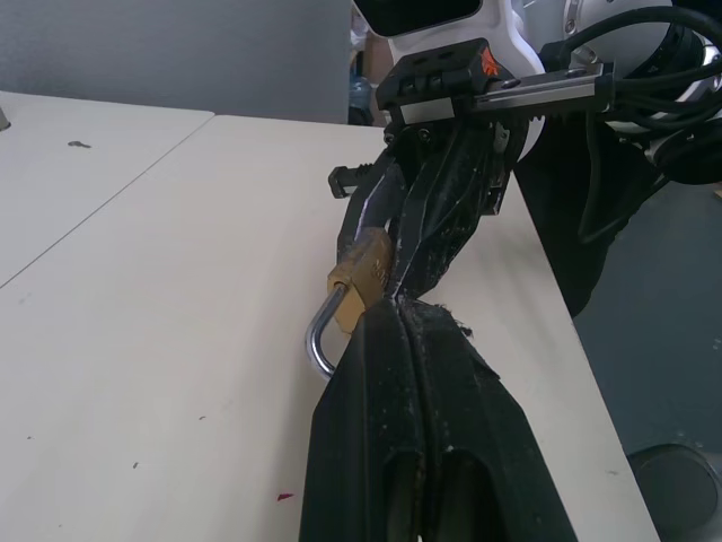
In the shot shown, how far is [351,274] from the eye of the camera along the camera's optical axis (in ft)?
0.352

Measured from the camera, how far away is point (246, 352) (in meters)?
0.249

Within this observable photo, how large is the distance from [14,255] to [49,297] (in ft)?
0.199

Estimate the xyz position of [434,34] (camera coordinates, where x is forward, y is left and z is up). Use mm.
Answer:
(146, -24, 79)

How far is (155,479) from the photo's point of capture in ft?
0.624

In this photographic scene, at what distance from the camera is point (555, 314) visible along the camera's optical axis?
0.973 feet

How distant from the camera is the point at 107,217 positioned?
1.164 ft

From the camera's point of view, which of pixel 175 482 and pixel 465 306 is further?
pixel 465 306

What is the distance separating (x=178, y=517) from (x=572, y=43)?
0.268 metres

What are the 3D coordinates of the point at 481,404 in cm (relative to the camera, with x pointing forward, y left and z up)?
(6.4, -1.7, -1.9)

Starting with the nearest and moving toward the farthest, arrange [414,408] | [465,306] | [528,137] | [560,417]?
[414,408]
[528,137]
[560,417]
[465,306]

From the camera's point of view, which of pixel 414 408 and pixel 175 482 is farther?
pixel 175 482

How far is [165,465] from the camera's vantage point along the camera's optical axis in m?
0.195

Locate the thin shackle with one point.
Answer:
(315, 340)

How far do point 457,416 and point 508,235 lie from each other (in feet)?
1.083

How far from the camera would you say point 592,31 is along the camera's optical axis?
208 millimetres

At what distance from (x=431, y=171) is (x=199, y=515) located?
0.164 m

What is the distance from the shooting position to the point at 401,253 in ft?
0.385
